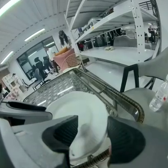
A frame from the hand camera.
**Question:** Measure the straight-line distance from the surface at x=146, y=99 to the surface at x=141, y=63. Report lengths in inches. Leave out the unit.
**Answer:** 9.9

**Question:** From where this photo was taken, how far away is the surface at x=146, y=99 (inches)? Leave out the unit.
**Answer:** 11.3

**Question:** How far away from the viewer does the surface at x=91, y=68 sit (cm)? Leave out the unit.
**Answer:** 180.4

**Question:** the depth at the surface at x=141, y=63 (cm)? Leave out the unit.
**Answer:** 30.5

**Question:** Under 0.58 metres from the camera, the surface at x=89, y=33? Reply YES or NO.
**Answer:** NO.

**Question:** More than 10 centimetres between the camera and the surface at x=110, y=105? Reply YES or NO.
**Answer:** YES.

